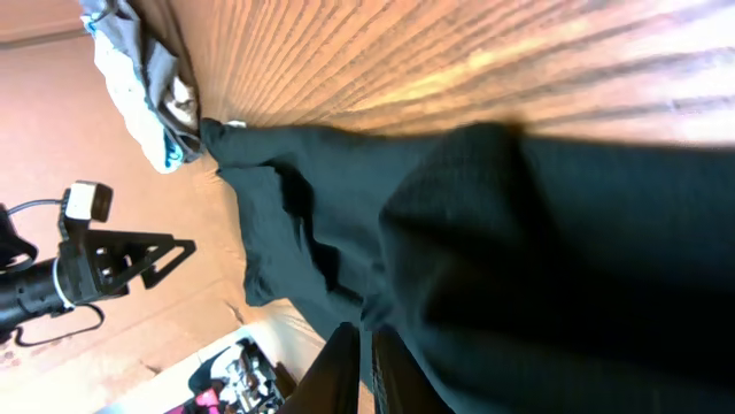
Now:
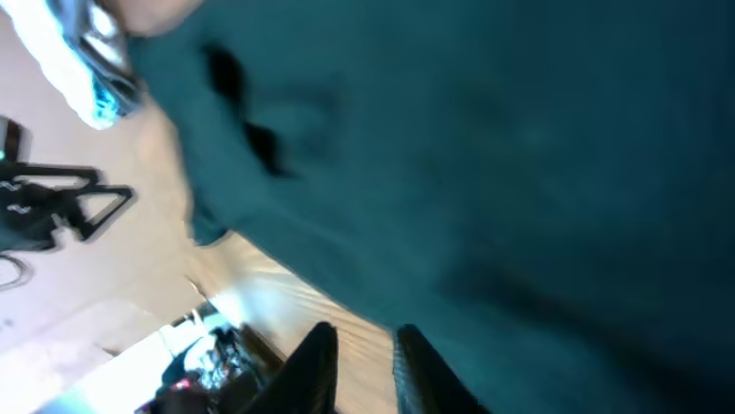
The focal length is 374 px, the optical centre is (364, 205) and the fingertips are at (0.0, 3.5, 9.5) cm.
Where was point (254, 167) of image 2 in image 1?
[317, 277]
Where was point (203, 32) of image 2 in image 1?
[278, 153]
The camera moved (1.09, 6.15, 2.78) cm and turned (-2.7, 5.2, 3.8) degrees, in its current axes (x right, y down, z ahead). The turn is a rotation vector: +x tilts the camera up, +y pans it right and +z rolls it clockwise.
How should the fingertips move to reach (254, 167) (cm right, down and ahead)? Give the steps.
Same point in image 1: (317, 277)
Lens distortion: small
With the camera's turn undone = (317, 277) rotated by (2.7, -5.2, -3.8) degrees = (287, 264)
Parallax in y = 264 − 167 = 97 px
Pixels from centre = 264 − 205 = 59 px
Depth = (focal length × move down − pixels from centre × move ahead) ÷ parallax = (374 × 6.15 − 59 × 2.78) ÷ 97 = (2300.1 − 164.02) ÷ 97 = 2136.08 ÷ 97 = 22.0 cm
Right of the camera = (x − centre x) × depth ÷ focal length = (254 − 364) × 22.0 ÷ 374 = -6.5 cm
Down from the camera = (y − centre y) × depth ÷ focal length = (167 − 205) × 22.0 ÷ 374 = -2.2 cm
Offset = (right, down, depth) − fingertips = (-6.5, -2.2, 22.0) − (0.0, 3.5, 9.5) = (-6.5, -5.7, 12.5) cm
Between the fingers? no
